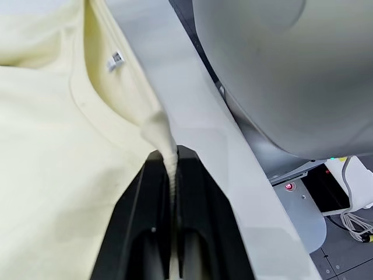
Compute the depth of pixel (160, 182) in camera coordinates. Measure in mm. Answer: Depth: 64mm.
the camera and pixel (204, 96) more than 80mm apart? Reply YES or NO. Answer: YES.
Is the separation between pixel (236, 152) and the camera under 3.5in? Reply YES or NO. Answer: NO.
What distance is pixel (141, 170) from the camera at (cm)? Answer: It's roughly 7cm from the lens.
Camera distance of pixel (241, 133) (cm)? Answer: Pixel (241, 133) sits about 17cm away.
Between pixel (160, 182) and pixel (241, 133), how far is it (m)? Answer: They're about 0.12m apart.
